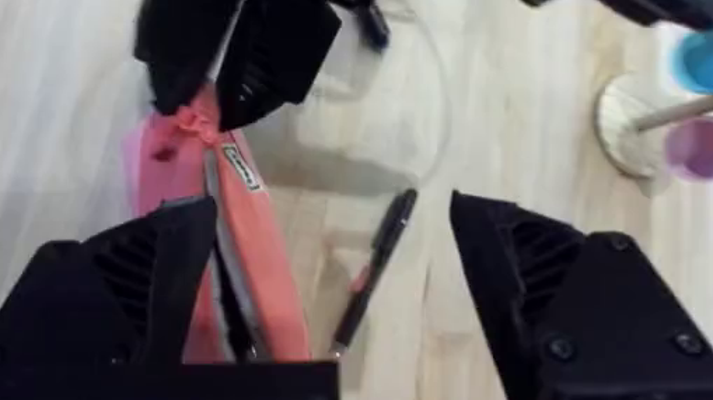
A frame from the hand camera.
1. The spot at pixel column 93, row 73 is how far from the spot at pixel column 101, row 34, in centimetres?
around 2.9 cm
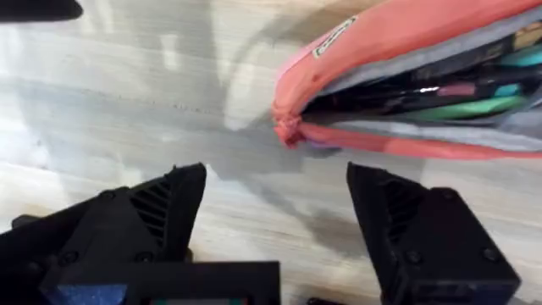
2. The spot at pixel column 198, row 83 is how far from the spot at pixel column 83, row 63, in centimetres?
around 10.9 cm
